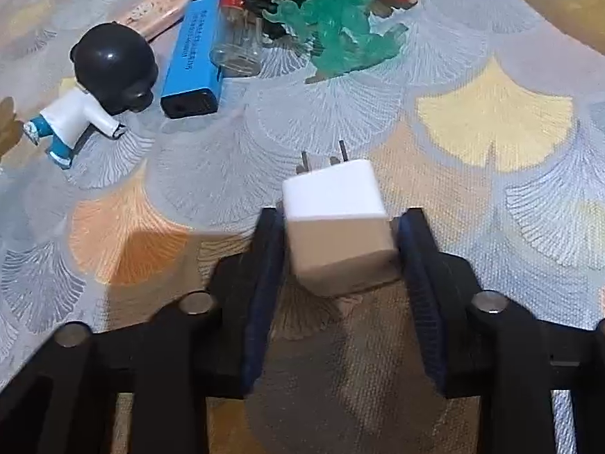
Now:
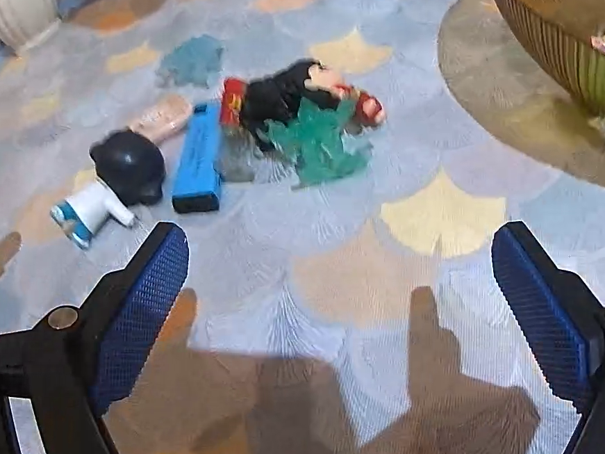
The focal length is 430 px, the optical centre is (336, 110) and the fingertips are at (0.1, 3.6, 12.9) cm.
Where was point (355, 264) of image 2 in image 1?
[386, 175]
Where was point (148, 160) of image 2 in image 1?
[135, 56]
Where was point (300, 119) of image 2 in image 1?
out of view
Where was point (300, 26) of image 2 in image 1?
out of view
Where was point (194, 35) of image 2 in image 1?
out of view
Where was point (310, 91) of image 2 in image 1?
out of view
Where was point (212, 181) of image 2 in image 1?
[208, 76]
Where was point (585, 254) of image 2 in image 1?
out of view
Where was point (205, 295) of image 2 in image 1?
[196, 218]
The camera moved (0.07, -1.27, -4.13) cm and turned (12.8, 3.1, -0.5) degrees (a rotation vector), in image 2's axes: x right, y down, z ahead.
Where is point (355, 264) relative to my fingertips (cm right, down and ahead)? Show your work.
In image 1: (386, 175)
Lens distortion: too large to triangulate
Depth by eye: about 17.4 cm
Right of the camera: about 0.8 cm
Down from the camera: about 6.5 cm
Offset = (right, down, depth) - fingertips = (0.8, 6.5, 17.4) - (0.1, 3.6, 12.9) = (0.7, 2.9, 4.5) cm
Between the fingers? no
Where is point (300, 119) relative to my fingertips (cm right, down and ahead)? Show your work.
In image 1: out of view, so can't triangulate
Depth by eye: about 22.6 cm
Right of the camera = (x - centre x) * depth / focal length = (300 - 336) * 22.6 / 430 = -1.9 cm
Down from the camera = (y - centre y) * depth / focal length = (119 - 110) * 22.6 / 430 = 0.5 cm
Offset = (right, down, depth) - fingertips = (-1.9, 0.5, 22.6) - (0.1, 3.6, 12.9) = (-2.0, -3.1, 9.7) cm
Between the fingers? no
